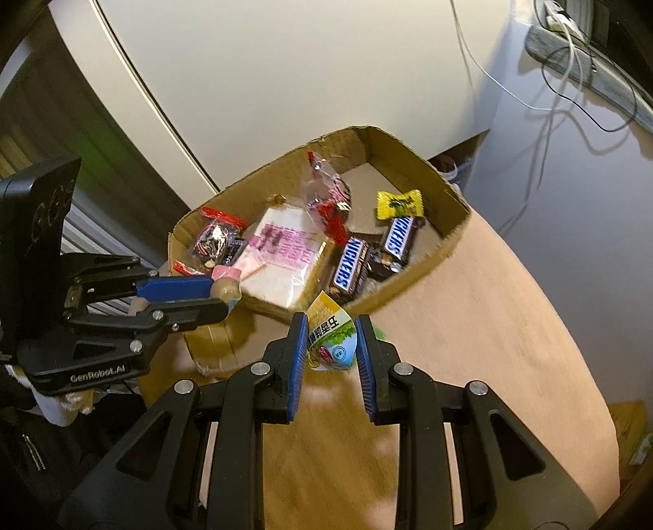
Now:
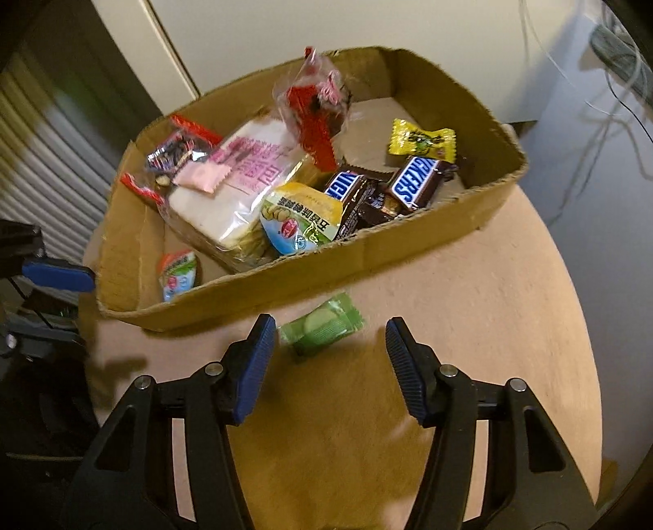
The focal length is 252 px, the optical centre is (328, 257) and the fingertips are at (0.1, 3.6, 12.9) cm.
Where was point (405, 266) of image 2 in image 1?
[403, 295]
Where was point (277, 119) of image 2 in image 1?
[292, 206]
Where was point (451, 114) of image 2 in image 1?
[415, 177]
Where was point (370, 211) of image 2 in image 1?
[374, 265]
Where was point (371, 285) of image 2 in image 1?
[384, 312]
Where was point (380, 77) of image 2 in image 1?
[357, 150]
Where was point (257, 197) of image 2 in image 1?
[301, 271]
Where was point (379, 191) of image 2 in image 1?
[377, 249]
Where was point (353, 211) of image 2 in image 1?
[364, 267]
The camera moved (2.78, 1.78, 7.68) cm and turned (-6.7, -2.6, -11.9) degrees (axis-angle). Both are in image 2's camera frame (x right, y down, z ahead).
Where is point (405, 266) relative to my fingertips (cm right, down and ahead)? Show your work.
In image 1: (403, 295)
Lens distortion: too large to triangulate
Depth: about 14.8 cm
Right of the camera: about 4.7 cm
Down from the camera: about 0.5 cm
Offset = (right, down, depth) - fingertips = (4.7, 0.5, 14.8) - (0.1, 3.6, 12.9) = (4.6, -3.1, 1.9) cm
Would closing now pinch that exact spot? no
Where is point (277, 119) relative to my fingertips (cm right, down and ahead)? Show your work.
In image 1: (292, 206)
Lens distortion: too large to triangulate
Depth: about 16.2 cm
Right of the camera: about -3.8 cm
Down from the camera: about -10.2 cm
Offset = (right, down, depth) - fingertips = (-3.8, -10.2, 16.2) - (0.1, 3.6, 12.9) = (-3.9, -13.8, 3.3) cm
Would closing now pinch that exact spot? no
